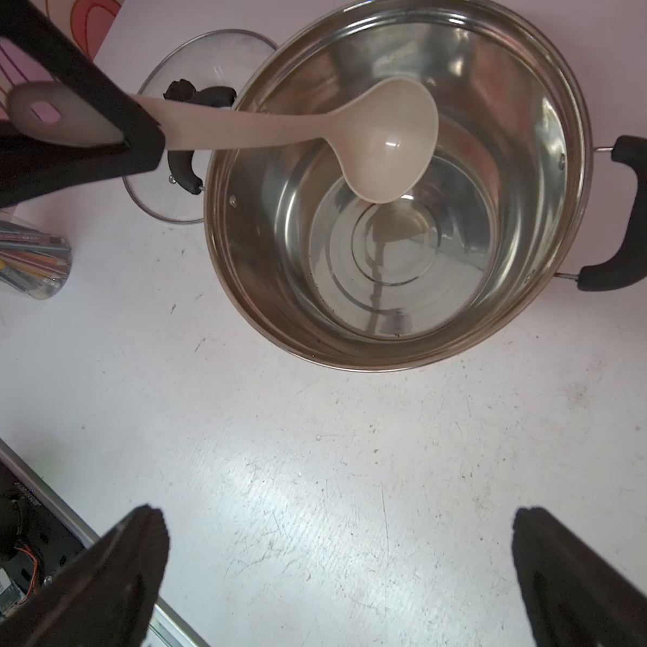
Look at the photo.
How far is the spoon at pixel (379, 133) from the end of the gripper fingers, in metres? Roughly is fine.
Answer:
0.29m.
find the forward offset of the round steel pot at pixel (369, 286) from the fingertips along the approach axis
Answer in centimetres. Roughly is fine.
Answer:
28cm.
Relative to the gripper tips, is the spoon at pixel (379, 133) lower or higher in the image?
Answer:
Higher.
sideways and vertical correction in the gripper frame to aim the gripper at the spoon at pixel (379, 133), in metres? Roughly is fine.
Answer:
Right by 0.03m, then up by 0.08m.
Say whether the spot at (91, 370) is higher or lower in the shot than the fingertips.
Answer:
Higher.
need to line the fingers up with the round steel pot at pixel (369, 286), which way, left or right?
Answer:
Right.
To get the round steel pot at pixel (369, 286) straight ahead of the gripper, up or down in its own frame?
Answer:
Down.
